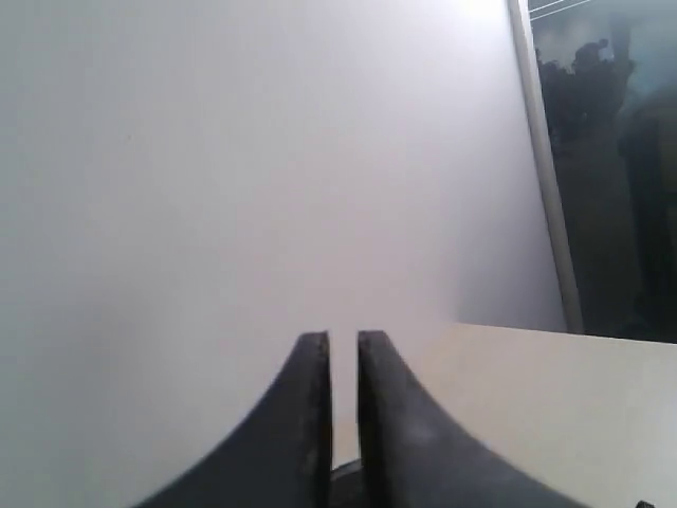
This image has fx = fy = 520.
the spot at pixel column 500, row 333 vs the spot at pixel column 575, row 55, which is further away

the spot at pixel column 575, row 55

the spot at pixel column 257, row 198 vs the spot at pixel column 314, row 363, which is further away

the spot at pixel column 257, row 198

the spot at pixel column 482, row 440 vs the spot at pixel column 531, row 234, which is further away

the spot at pixel column 531, row 234

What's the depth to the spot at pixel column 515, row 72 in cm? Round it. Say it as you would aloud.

one hundred thirty-seven centimetres

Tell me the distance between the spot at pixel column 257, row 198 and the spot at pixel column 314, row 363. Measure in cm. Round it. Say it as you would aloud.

seventy centimetres

